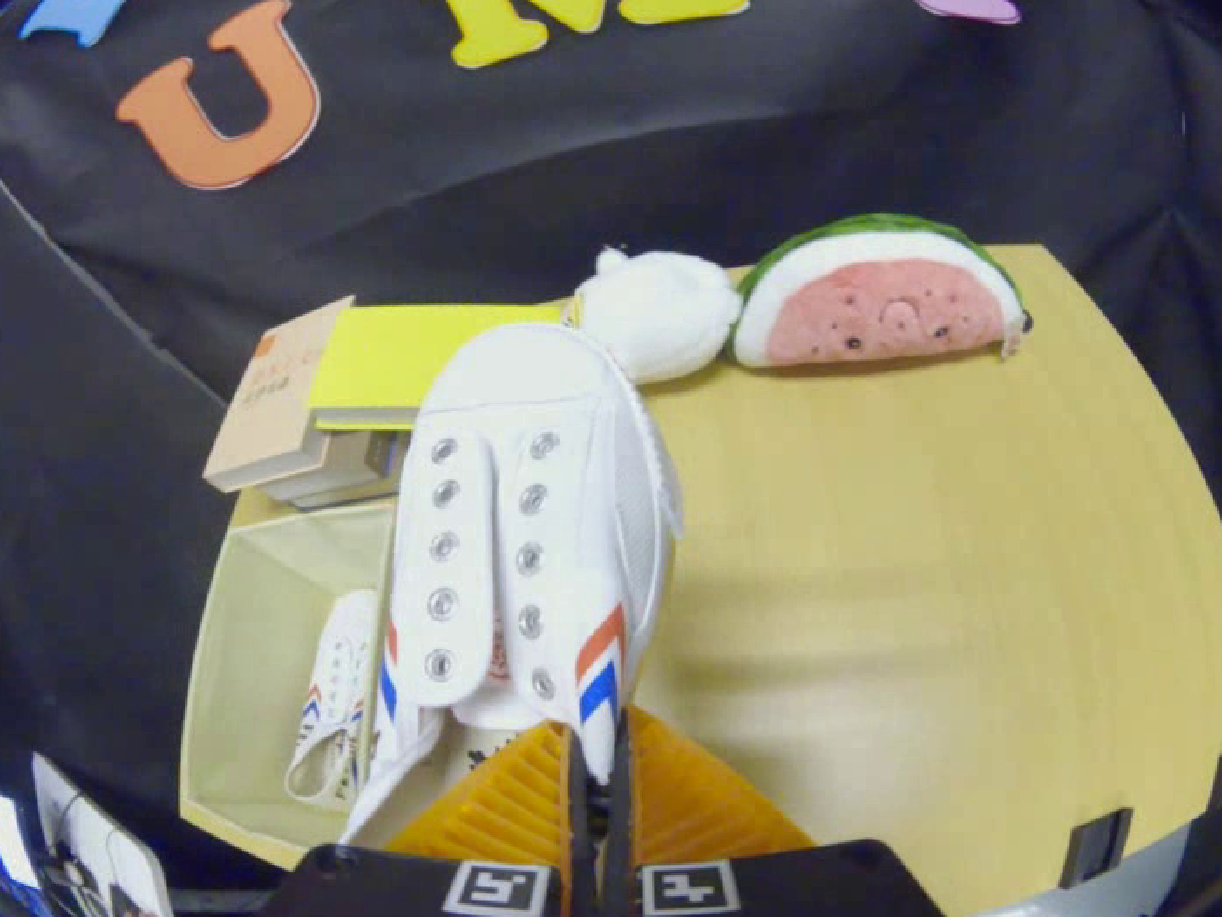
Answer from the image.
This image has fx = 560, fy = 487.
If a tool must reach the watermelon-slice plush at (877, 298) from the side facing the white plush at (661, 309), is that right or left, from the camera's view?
Left
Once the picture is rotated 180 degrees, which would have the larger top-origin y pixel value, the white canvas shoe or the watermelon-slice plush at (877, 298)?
The watermelon-slice plush
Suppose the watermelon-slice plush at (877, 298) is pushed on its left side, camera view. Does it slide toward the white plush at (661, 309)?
No
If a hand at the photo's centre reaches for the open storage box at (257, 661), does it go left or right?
Left
